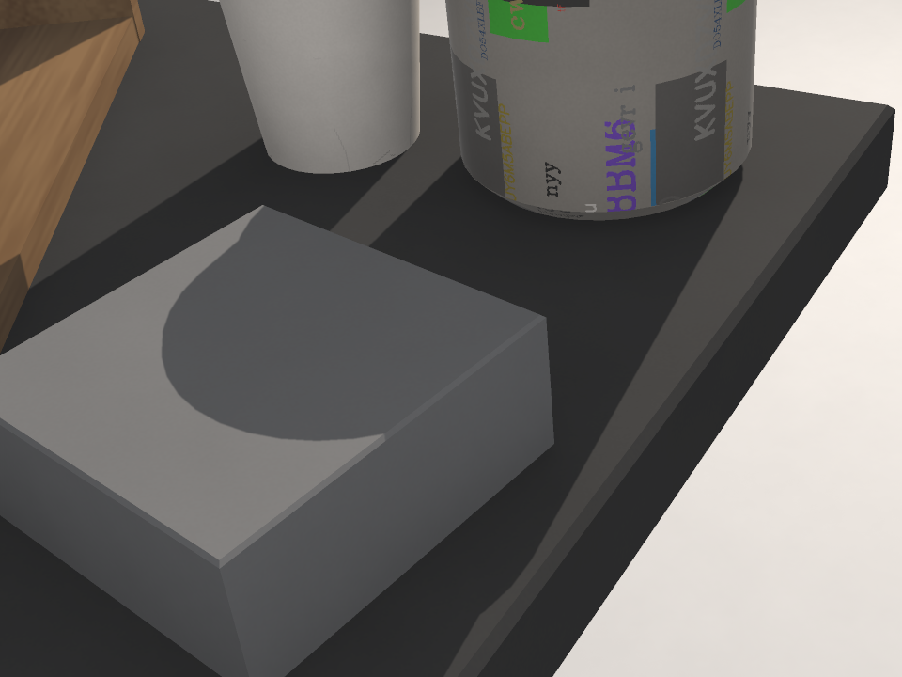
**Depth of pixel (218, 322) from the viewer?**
The camera is 26.6 centimeters from pixel (218, 322).

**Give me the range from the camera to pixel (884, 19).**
Approximately 257.4 centimeters.

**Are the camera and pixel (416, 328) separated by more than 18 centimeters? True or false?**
True.

